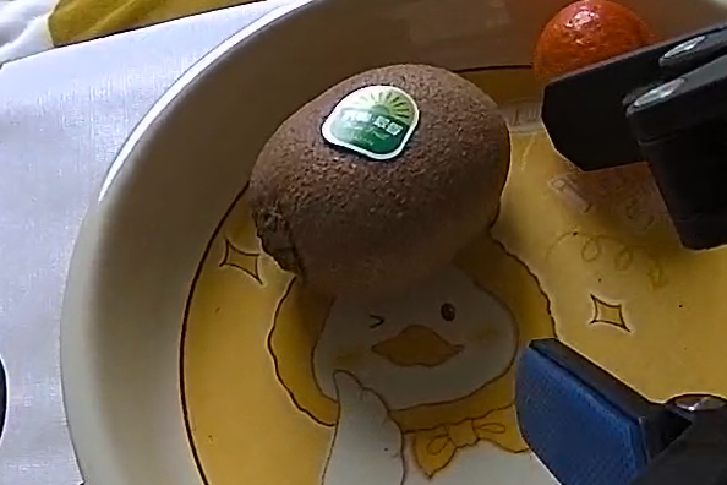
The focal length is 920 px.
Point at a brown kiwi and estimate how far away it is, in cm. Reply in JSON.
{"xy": [360, 225], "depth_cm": 17.8}
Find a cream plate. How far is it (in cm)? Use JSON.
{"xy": [278, 446], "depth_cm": 18.0}
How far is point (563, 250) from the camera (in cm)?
20.3
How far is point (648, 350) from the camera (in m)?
0.183
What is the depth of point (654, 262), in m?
0.197
